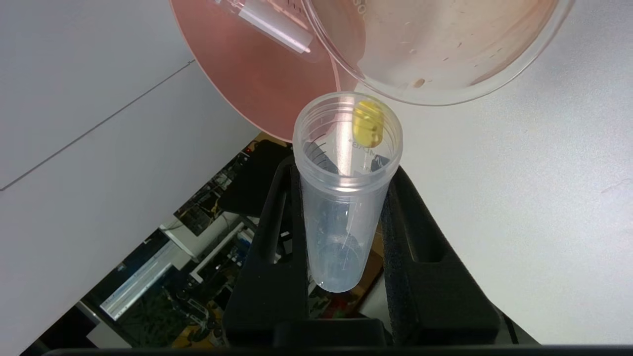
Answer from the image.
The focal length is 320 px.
Could you estimate how far the surface at column 435, row 193 is from the camera? (in cm) Answer in JSON.
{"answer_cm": 31.6}
Could you estimate how far the surface at column 525, row 295 is from the camera? (in cm) Answer in JSON.
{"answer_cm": 33.9}
Could you estimate how far the surface at column 209, row 254 is from the camera? (in cm) Answer in JSON.
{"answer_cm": 259.6}
Could you estimate how far the surface at column 193, row 30 is from the camera? (in cm) Answer in JSON.
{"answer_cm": 24.8}
